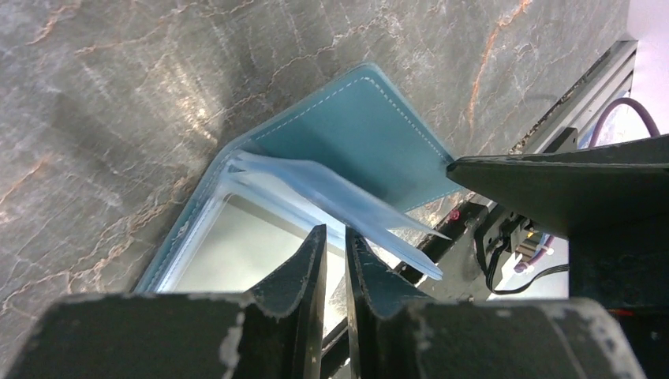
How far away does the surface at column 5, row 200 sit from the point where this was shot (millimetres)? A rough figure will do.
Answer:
About 110 mm.
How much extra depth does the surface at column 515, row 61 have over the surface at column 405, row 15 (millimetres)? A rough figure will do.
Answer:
About 88 mm.
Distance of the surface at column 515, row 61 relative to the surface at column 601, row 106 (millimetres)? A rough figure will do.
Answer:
About 255 mm.
